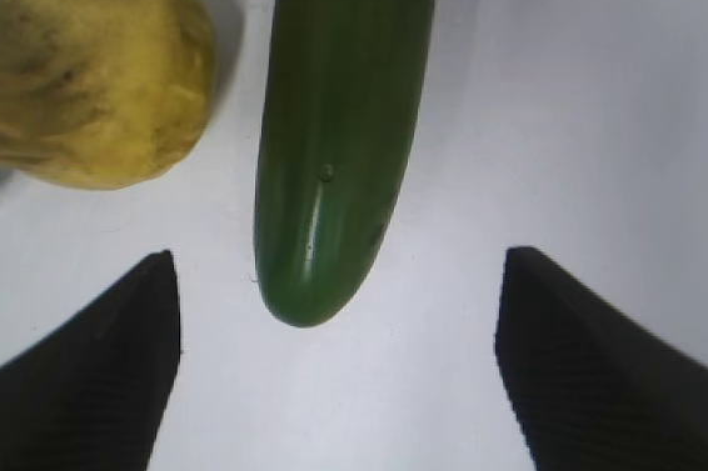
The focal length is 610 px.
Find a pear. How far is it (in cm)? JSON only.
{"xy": [91, 70], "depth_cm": 15.9}
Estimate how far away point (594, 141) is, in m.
0.21
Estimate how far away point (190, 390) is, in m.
0.24
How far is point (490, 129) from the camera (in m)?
0.21
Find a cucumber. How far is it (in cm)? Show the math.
Location: (347, 95)
Edge pixels: (266, 94), (417, 110)
Span in the image = √((417 − 266)² + (110 − 94)²) = 152 px
Actual span ≈ 4.7 cm
Depth = focal length × actual span / span in the image = 610 × 4.7 / 152 = 18.9 cm
